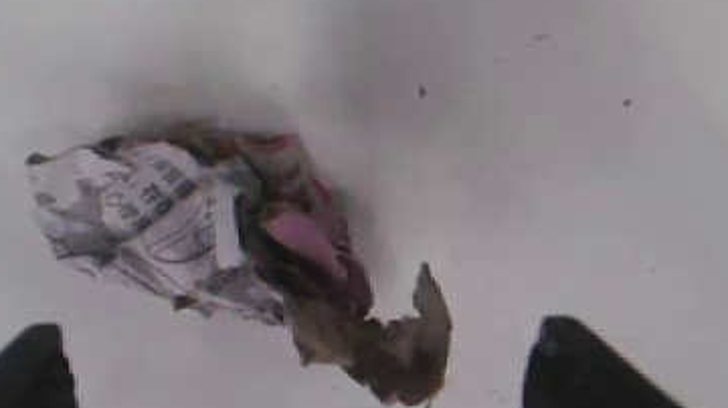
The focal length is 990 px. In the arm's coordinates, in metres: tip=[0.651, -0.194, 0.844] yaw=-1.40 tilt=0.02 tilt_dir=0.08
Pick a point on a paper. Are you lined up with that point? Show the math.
Paper: at (269, 219)
Where the gripper would land: (289, 239)
Offset right in the image: about -0.004 m
Offset up in the image: about 0.003 m
Image right, in the arm's axes = (cos(yaw), sin(yaw)) = (cos(-1.40), sin(-1.40)) = (0.170, -0.985)
Image up, in the arm's axes = (-sin(yaw), cos(yaw)) = (0.985, 0.170)
Move = offset right * image right + offset up * image up = -0.004 * (0.170, -0.985) + 0.003 * (0.985, 0.170) = (0.002, 0.004) m
Target = tip + move = (0.651, -0.194) + (0.002, 0.004) = (0.653, -0.190) m
Length of the move = sqrt(0.002^2 + 0.004^2) = 0.004 m
Lined up (within 0.02 m)? 0.004 < 0.02, so yes
